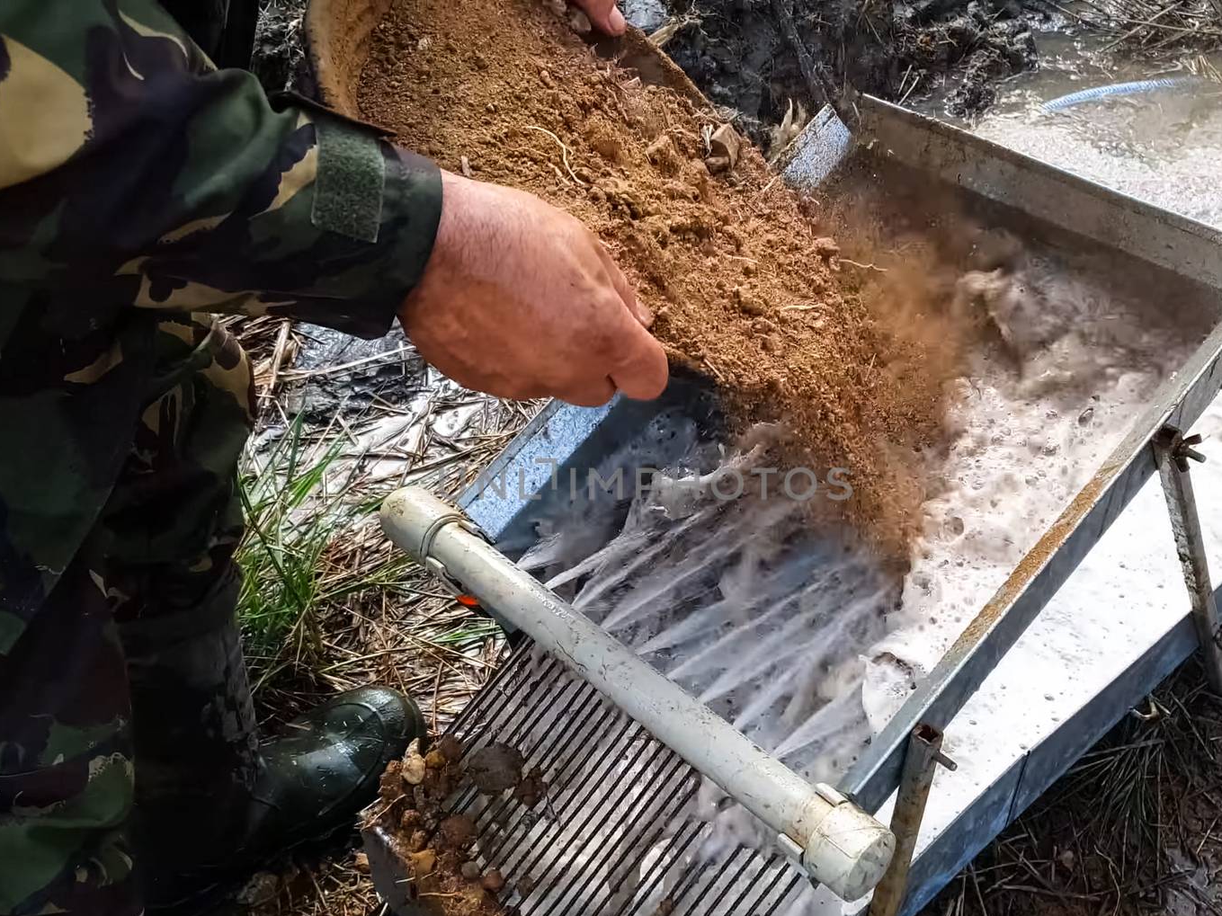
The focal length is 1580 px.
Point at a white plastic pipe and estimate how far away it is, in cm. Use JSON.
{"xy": [649, 698], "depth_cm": 99.3}
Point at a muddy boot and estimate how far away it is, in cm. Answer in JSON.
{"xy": [229, 769], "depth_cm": 121.5}
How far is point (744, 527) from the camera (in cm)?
118.4
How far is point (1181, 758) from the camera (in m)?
1.362
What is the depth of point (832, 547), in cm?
118.4
